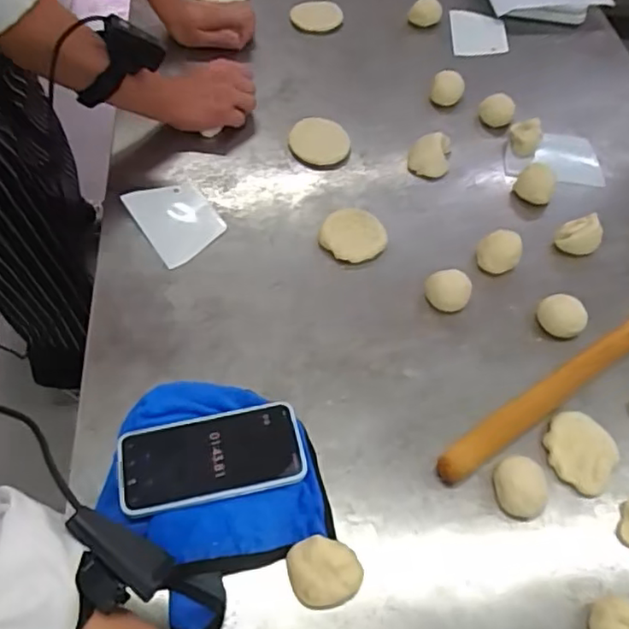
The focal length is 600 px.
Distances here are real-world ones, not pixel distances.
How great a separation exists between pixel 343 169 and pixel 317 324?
0.762 ft

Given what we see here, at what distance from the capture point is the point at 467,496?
548 mm

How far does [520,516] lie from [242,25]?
28.94 inches

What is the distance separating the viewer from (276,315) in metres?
0.66

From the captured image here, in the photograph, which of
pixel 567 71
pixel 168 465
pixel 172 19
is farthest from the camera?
pixel 567 71

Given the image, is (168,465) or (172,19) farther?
(172,19)

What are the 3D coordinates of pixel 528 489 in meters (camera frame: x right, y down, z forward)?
(0.189, 0.154, 0.531)

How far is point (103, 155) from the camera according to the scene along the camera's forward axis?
5.447ft

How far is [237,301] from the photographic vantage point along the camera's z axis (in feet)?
2.17

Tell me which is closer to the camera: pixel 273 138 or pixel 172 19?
pixel 273 138

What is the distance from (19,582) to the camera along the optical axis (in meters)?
0.33

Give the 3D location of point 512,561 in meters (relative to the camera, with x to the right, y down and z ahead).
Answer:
(0.172, 0.215, 0.523)

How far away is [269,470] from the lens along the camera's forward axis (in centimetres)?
50.9

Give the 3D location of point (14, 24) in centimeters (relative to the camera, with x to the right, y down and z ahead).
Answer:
(-30.7, -29.7, 61.5)

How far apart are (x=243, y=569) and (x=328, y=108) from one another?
2.007ft

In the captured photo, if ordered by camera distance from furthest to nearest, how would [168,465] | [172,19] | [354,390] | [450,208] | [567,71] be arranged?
[567,71] > [172,19] > [450,208] > [354,390] > [168,465]

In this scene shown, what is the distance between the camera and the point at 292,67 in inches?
33.77

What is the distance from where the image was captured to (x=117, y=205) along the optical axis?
72.6 cm

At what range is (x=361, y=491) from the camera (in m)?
0.55

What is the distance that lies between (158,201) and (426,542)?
48.2 cm

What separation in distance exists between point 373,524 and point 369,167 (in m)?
0.44

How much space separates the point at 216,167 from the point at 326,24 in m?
0.36

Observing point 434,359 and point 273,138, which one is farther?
point 273,138
